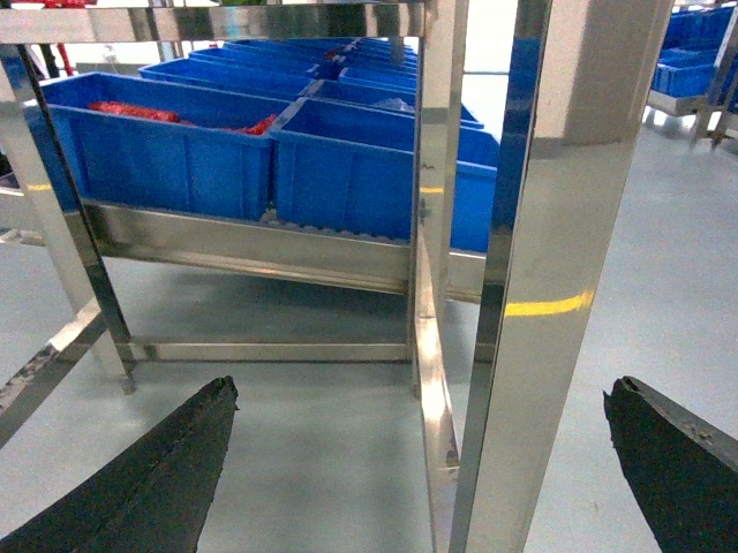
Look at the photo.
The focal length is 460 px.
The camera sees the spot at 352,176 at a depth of 0.842 m.
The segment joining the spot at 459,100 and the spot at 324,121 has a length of 0.531 m.
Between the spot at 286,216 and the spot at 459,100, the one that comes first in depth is the spot at 459,100.
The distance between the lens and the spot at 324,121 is 1.093 m.
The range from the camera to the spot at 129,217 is 0.829 m.
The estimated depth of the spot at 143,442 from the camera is 0.080 m.
